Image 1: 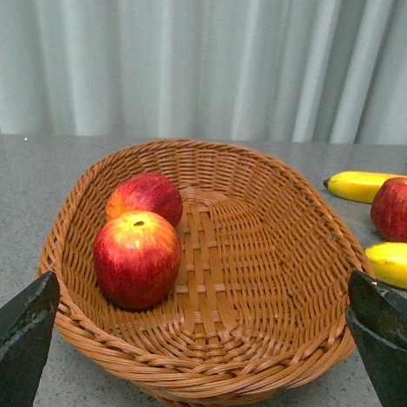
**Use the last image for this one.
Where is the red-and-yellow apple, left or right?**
left

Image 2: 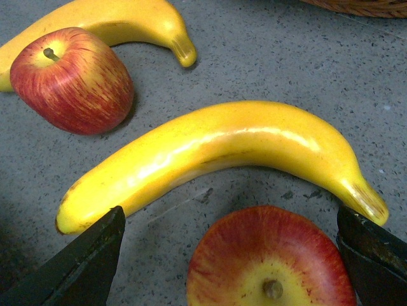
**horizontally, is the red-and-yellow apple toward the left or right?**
left

